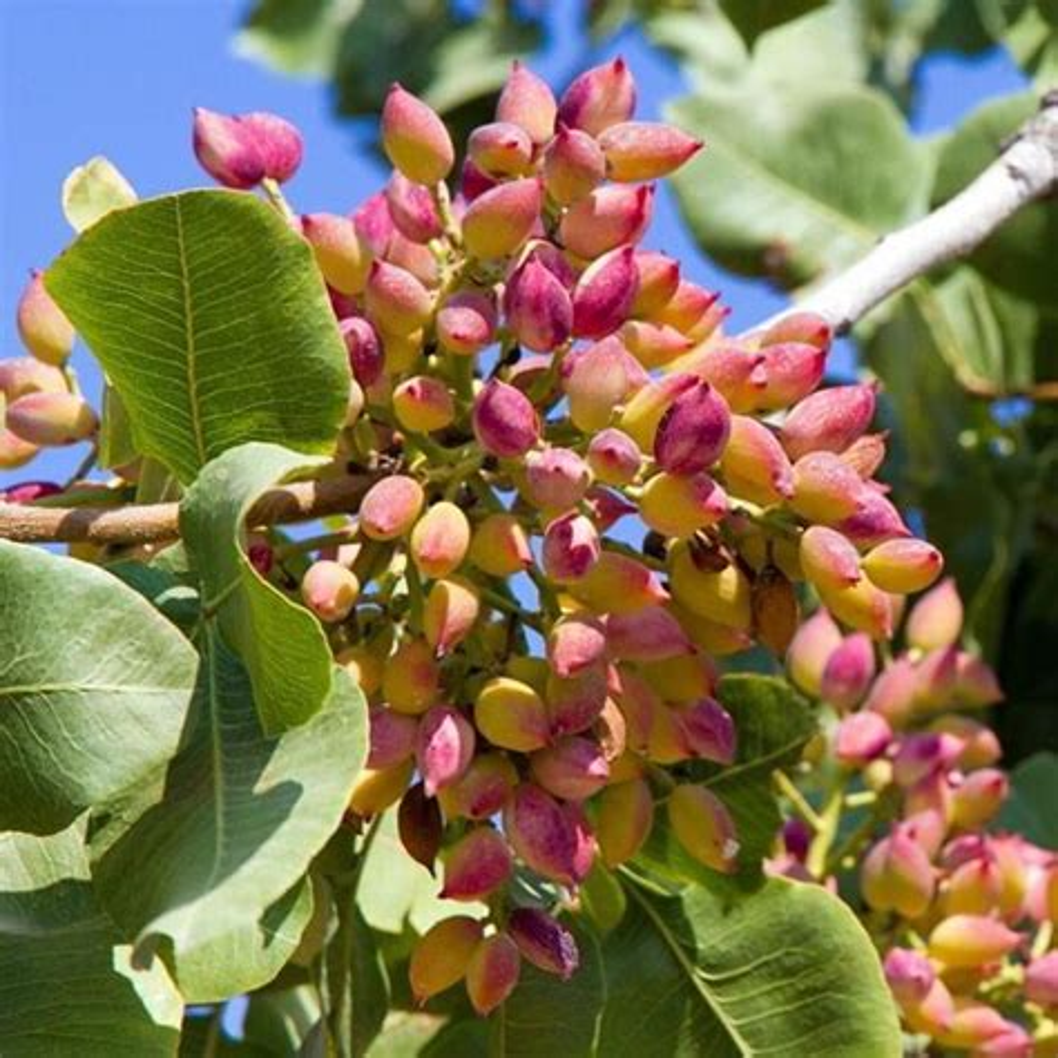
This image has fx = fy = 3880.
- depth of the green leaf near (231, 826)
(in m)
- about 0.878 meters
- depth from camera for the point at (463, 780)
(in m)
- about 0.957 meters
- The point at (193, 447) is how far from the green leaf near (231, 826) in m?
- about 0.129 meters
